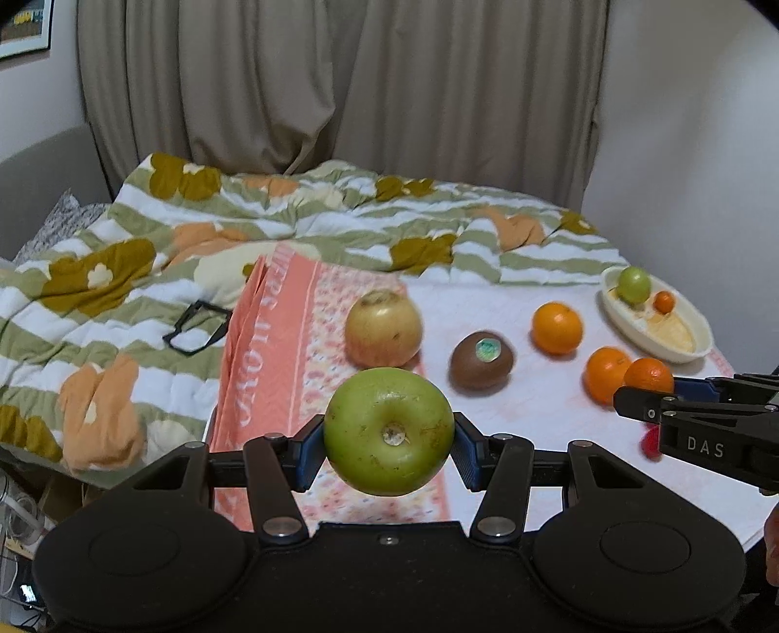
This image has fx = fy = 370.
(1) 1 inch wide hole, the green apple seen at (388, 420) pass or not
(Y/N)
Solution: N
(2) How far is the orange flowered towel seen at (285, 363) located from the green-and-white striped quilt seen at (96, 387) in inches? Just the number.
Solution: 18.8
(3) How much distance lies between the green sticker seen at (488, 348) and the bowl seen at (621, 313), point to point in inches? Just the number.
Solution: 8.6
